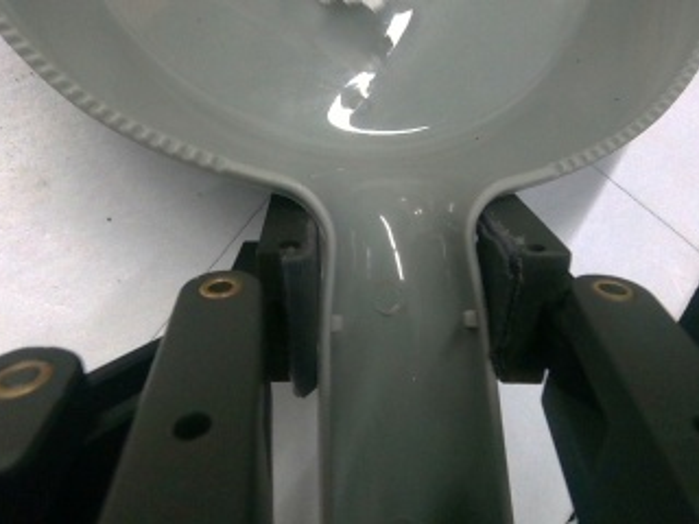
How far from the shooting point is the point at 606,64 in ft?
0.359

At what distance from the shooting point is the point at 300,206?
0.291ft

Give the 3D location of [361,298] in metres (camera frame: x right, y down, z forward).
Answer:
(0.002, 0.006, 0.084)

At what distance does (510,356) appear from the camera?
7.9cm

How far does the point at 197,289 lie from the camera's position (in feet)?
0.239

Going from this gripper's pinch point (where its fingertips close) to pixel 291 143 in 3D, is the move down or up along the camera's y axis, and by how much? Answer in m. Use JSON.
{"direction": "up", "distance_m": 0.022}

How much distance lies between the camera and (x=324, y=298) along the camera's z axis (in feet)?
0.269

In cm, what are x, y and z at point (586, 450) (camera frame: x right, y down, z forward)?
(3.3, 2.6, 6.4)

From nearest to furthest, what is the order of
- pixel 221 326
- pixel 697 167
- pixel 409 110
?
pixel 221 326, pixel 409 110, pixel 697 167

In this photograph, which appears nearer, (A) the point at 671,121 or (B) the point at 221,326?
(B) the point at 221,326

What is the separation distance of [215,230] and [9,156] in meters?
0.050

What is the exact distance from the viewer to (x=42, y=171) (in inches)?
4.35

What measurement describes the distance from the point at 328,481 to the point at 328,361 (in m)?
0.019

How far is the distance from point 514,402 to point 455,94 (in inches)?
3.03

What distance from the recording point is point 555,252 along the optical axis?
7.3 centimetres

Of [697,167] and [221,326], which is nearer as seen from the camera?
[221,326]

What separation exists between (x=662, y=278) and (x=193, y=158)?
0.403ft

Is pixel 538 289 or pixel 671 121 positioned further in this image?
pixel 671 121

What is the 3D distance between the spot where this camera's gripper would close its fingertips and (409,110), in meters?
0.033

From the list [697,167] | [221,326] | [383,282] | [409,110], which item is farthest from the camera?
[697,167]

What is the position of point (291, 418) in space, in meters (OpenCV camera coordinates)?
(-0.013, 0.036, 0.108)

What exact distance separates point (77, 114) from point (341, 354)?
88mm

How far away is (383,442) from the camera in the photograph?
77 mm

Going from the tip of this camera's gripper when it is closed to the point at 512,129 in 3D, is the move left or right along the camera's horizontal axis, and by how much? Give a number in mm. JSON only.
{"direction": "right", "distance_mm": 31}

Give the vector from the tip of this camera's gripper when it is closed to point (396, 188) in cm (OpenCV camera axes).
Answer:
(0.3, -1.0, -1.3)

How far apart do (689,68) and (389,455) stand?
98 mm

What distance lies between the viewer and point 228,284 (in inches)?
2.94
